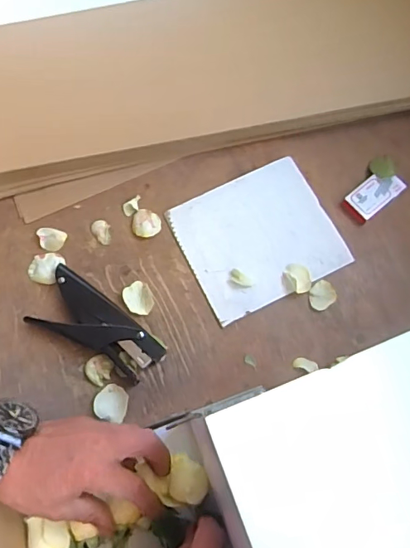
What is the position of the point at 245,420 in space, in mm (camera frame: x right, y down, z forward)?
(25, 90, 294)

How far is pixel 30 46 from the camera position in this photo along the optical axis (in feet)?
1.876

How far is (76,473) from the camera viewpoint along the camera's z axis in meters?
0.379

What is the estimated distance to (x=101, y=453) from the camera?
39.1 cm

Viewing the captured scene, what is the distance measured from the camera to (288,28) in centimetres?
58.1

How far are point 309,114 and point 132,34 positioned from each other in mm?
240

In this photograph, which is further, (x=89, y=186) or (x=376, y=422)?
(x=89, y=186)

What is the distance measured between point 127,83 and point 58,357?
333mm

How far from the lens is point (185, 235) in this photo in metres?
0.562

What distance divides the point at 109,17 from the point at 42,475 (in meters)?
0.526

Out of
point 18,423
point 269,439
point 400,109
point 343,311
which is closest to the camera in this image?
point 269,439

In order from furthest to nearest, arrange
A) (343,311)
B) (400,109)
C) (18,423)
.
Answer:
1. (400,109)
2. (343,311)
3. (18,423)

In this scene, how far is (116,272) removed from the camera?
0.551 m

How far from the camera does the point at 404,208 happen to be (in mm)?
584

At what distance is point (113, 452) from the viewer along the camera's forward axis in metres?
0.398

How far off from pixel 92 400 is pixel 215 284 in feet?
0.605

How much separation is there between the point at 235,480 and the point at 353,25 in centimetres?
55.9

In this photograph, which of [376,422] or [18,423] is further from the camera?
[18,423]

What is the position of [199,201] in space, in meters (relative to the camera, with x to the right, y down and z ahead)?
(-0.007, -0.089, 0.575)

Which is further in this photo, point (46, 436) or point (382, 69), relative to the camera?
point (382, 69)

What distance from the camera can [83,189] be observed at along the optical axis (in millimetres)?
583

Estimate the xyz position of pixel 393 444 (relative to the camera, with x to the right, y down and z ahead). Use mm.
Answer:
(124, 113, 321)

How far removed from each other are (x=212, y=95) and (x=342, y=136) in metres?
0.177
